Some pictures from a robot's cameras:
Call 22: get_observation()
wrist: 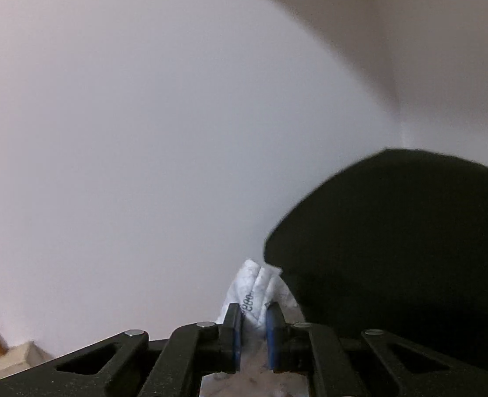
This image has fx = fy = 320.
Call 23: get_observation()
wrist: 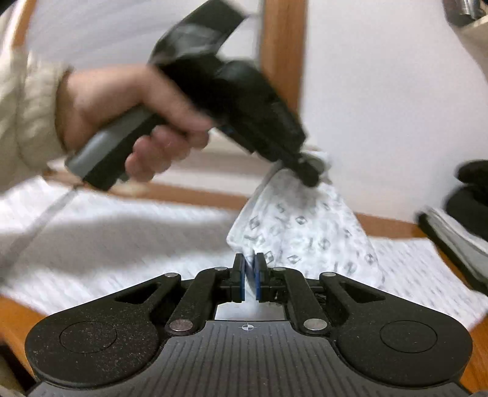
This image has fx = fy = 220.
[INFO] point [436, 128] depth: 28.7 centimetres
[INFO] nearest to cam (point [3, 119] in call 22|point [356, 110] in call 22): point [3, 119] in call 22
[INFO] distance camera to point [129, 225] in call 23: 27.4 centimetres
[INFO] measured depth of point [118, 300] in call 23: 6.4 centimetres
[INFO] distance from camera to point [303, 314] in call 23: 6.0 centimetres
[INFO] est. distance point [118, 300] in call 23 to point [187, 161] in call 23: 39.6 centimetres
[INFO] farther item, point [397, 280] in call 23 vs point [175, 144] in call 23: point [397, 280] in call 23
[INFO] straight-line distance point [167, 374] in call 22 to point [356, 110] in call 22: 45.2 centimetres
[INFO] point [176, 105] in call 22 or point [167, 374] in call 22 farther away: point [176, 105] in call 22
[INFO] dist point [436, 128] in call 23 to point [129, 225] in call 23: 51.3 centimetres
